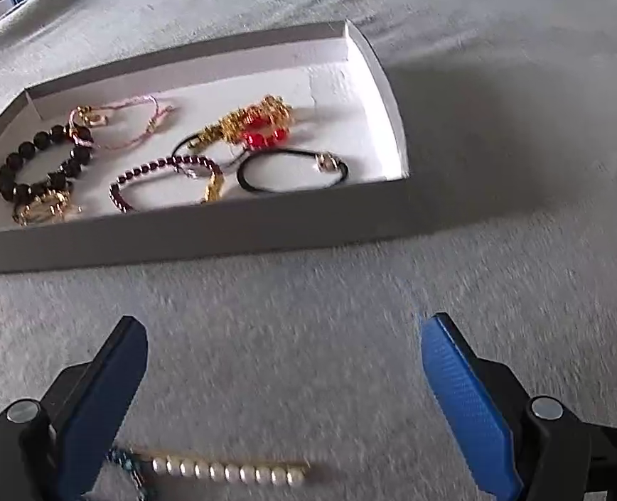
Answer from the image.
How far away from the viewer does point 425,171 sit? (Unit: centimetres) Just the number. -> 23.2
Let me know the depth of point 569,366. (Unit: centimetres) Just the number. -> 14.9
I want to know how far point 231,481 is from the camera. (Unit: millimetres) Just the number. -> 138
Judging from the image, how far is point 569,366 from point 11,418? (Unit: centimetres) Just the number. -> 18.1
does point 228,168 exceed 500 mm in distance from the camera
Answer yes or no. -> no
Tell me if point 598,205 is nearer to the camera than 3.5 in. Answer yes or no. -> no
